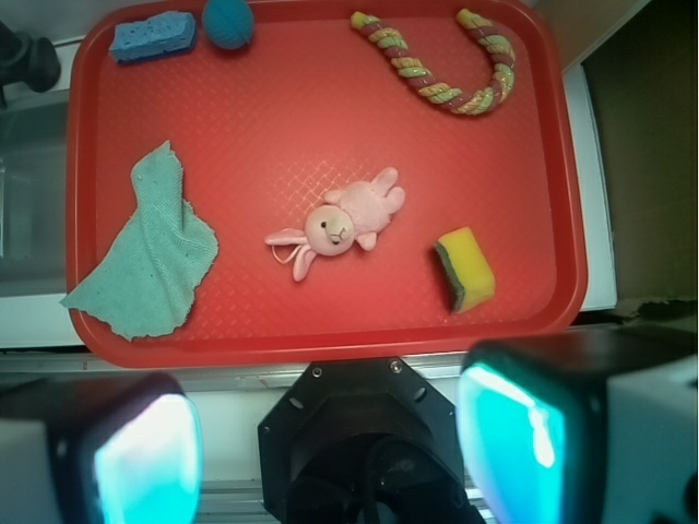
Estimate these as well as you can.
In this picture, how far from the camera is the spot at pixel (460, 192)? 0.294 metres
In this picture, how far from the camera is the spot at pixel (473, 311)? 0.288 metres
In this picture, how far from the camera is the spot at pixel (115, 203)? 0.288 metres
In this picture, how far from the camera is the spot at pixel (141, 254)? 0.276 metres
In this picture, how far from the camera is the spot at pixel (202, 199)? 0.290 metres
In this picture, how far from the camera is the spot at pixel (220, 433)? 0.279 metres
